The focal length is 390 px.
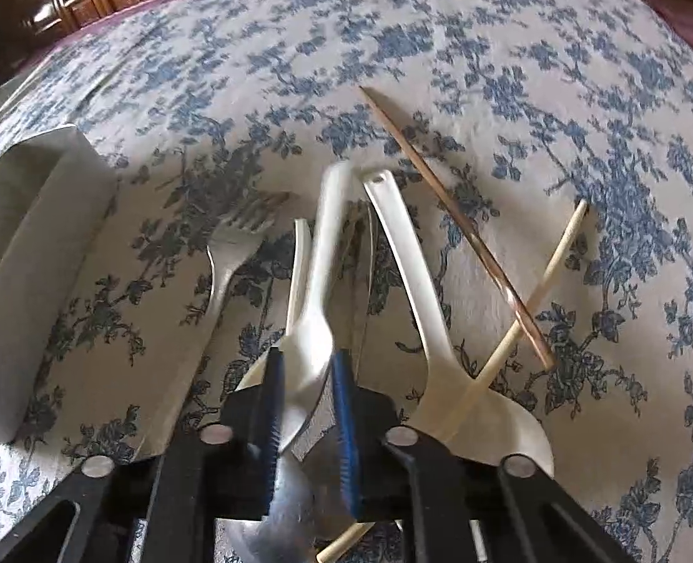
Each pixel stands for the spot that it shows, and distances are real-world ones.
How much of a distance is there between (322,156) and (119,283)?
0.135m

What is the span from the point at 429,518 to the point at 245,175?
0.651 feet

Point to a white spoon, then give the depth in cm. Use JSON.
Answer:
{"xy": [319, 296], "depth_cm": 14.7}

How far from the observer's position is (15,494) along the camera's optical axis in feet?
0.425

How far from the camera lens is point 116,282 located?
188 mm

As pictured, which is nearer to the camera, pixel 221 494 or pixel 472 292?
pixel 221 494

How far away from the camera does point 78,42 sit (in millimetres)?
480

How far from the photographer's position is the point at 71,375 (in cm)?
16.3

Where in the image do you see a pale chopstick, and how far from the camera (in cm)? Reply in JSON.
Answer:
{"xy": [534, 296], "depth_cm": 14.7}

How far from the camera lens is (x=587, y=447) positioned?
11.8 cm

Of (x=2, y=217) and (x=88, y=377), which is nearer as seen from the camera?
(x=88, y=377)

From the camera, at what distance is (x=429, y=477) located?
2.69 inches

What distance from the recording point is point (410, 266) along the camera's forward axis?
0.462ft

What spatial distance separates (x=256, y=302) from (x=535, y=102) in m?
0.210

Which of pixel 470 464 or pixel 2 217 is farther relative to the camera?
pixel 2 217

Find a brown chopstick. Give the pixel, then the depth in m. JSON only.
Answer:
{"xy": [474, 237], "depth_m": 0.161}

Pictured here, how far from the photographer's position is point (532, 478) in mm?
66

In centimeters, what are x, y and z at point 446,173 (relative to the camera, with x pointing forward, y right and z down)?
(18.9, 5.2, -5.5)

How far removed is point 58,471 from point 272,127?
238 mm

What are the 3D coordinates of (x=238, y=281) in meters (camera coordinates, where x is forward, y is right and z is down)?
(0.176, -0.051, 0.000)

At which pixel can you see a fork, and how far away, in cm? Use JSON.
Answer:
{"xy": [228, 251], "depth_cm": 18.5}
